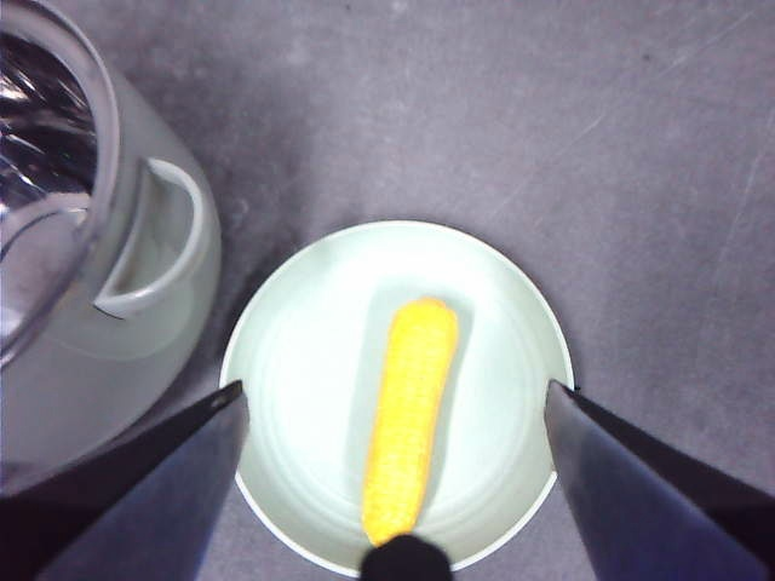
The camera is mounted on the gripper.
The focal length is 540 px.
1. Report the distance the lid at (x=57, y=176) lies ahead of the fingertips along the gripper's heading. Use meters.
0.253 m
2. how far r the fingers from the corn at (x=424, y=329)
Use meters.
0.169 m
3. How far must the arm move sideways so the gripper is aligned with the lid at (x=57, y=176), in meters?
left by 0.225 m
4. Along the gripper frame's vertical axis, how far is the lid at (x=57, y=176) from where the gripper points, in meters?
up by 0.011 m
